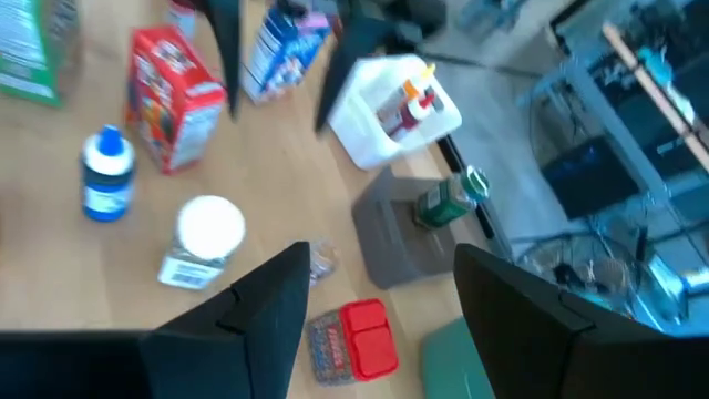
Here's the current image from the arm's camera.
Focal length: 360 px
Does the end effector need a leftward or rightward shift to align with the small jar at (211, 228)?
Left
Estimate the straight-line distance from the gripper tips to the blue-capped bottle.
0.237 metres
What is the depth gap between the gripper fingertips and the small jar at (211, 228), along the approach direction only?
0.136 metres
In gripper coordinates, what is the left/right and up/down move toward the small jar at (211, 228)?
Left 0.112 metres, then down 0.055 metres
